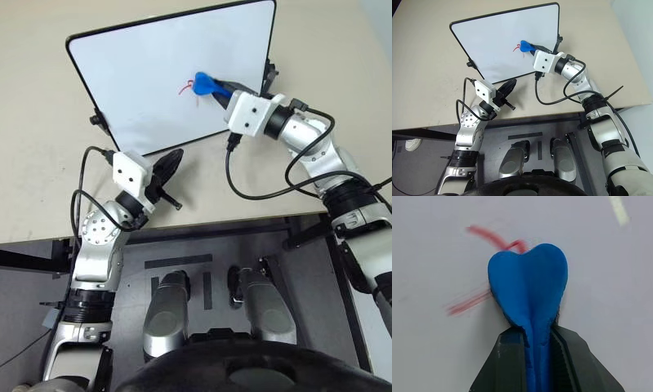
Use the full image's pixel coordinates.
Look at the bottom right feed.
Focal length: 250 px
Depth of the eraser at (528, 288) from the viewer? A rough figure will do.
Around 10cm.

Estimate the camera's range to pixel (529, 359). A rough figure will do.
Maybe 8cm.

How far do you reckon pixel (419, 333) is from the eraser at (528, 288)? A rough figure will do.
They're about 6cm apart.

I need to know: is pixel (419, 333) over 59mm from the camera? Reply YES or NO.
YES

